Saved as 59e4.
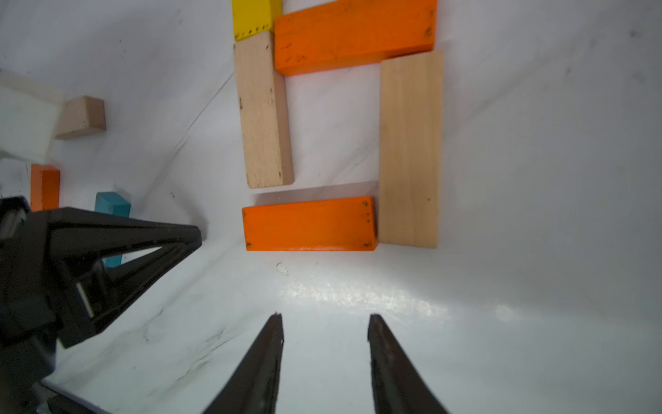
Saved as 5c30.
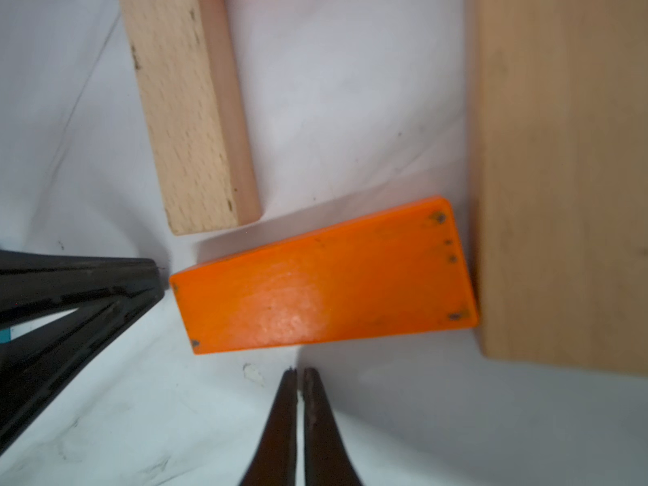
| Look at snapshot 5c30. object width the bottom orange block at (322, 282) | 3.0 cm. |
